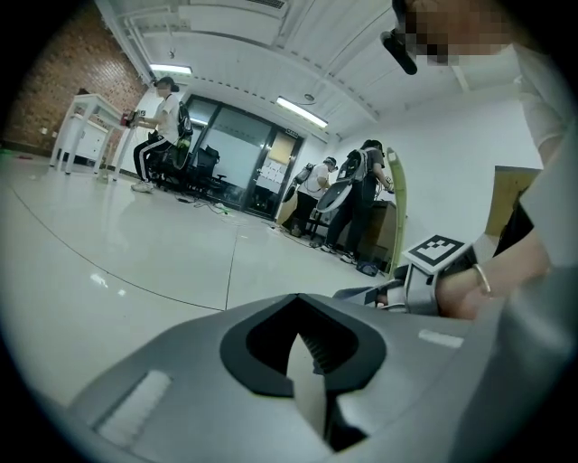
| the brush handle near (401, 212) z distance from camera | 0.2 m |
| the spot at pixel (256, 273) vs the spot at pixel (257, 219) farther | the spot at pixel (257, 219) |
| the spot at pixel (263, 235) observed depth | 1.2 m |
